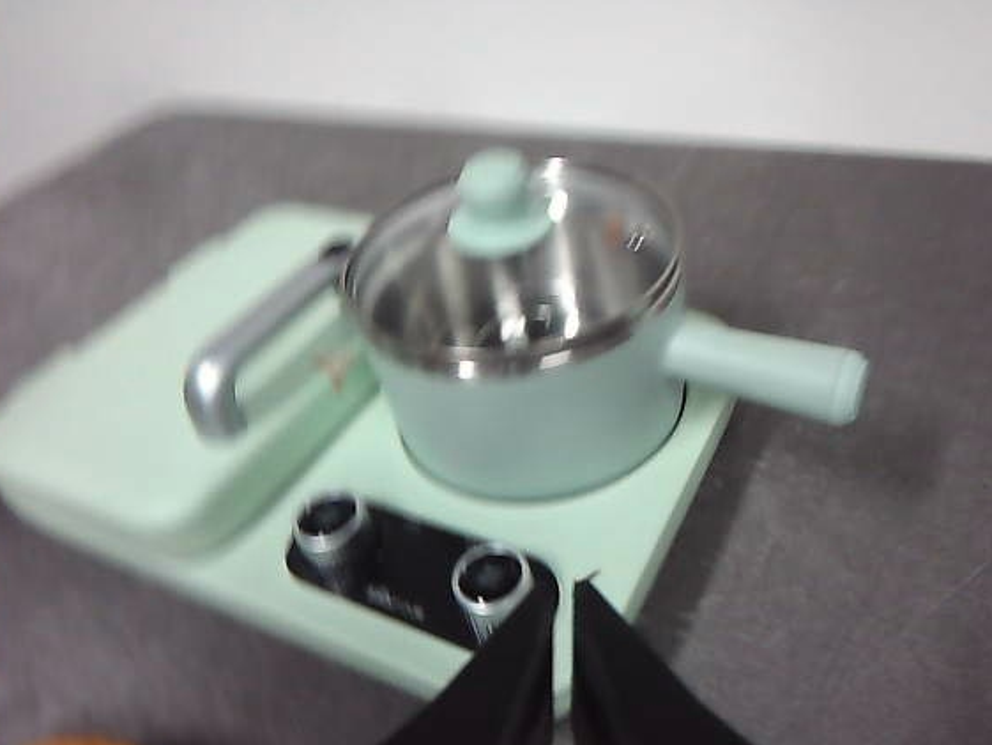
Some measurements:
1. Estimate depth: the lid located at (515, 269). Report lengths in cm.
roughly 34.4 centimeters
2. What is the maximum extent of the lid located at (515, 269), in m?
roughly 0.153 meters
